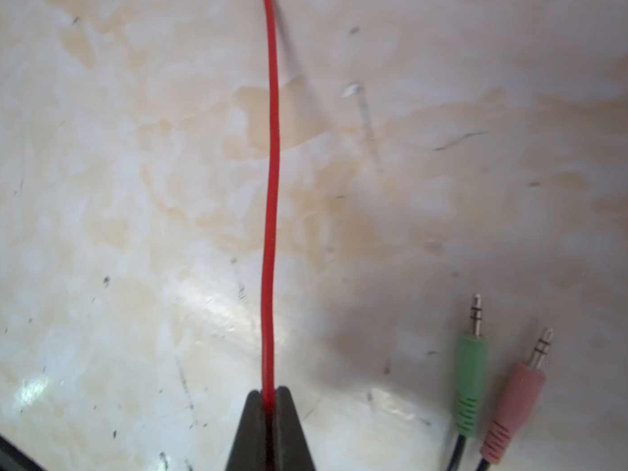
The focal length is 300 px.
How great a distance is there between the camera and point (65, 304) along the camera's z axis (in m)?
0.147

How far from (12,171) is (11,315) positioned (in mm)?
79

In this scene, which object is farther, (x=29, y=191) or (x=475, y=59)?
(x=29, y=191)

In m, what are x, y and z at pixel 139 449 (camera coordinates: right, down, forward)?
(-0.092, 0.105, 0.146)

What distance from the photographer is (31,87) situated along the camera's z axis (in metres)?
0.142

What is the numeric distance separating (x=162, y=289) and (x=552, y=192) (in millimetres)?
161

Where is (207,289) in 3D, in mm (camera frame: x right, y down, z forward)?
(-51, 24, 136)

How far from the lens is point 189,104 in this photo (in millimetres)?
131

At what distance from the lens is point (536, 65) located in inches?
4.55

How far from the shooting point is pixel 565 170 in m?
0.117

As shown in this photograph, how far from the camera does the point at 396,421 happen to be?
0.129 m

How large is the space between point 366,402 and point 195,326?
8.2 centimetres

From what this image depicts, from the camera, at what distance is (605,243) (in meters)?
0.117

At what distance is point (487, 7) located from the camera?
11.6cm

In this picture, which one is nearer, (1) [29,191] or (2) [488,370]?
(2) [488,370]

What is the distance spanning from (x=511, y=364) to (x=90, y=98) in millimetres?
215

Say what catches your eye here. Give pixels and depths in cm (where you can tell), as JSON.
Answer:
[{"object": "pink plug", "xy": [512, 410], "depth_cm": 12.1}, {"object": "red cord", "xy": [272, 164]}, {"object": "green plug", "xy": [469, 373], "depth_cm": 12.0}]
